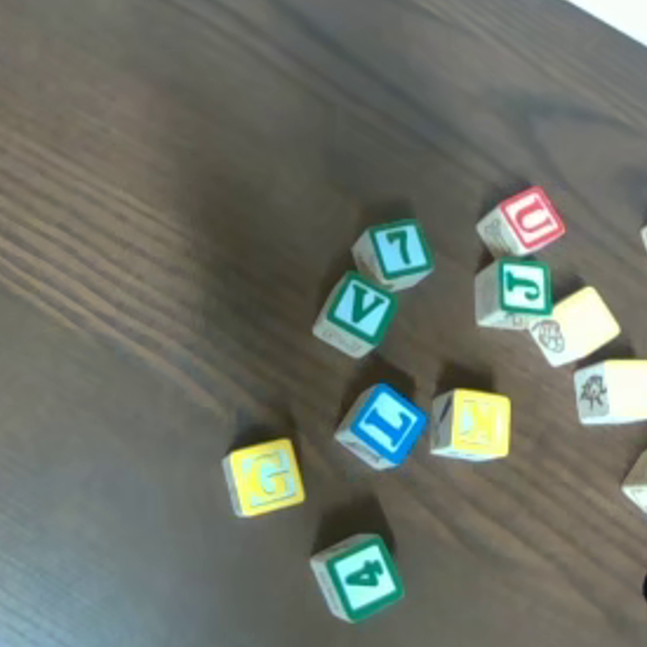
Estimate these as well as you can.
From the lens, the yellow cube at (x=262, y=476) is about 35.4 cm away.
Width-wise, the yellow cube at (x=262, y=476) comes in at 3.3 cm.
